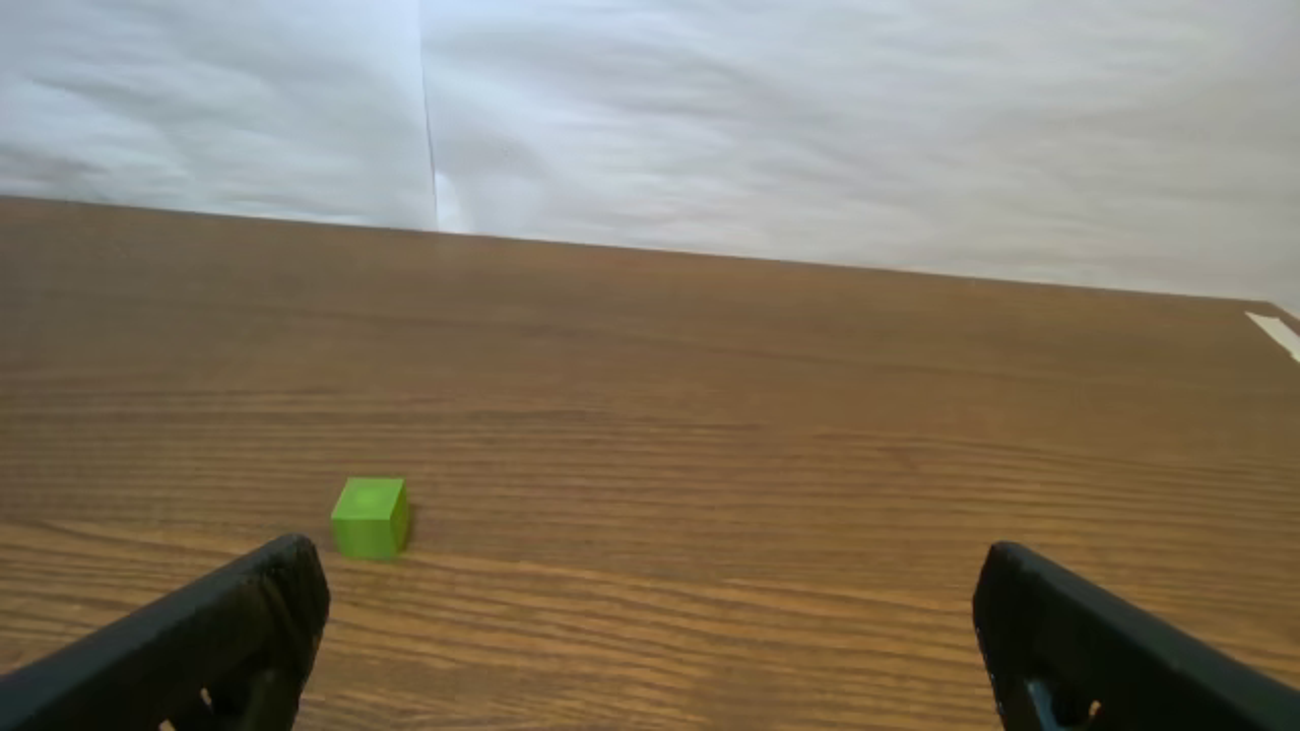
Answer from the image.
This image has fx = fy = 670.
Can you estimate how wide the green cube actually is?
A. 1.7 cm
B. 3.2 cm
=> B
